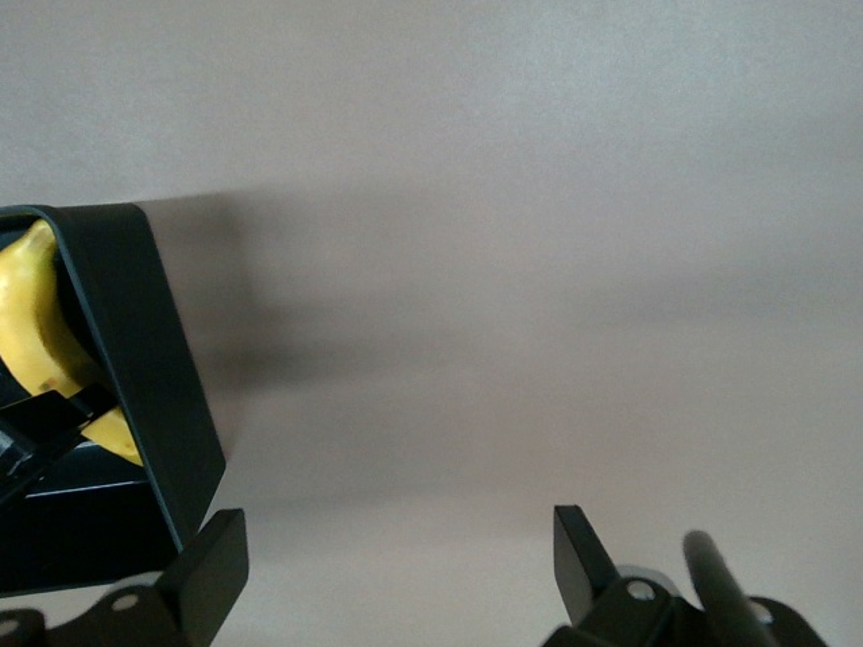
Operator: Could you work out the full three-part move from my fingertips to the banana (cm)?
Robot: left by 22.0 cm, up by 2.5 cm, forward by 14.9 cm
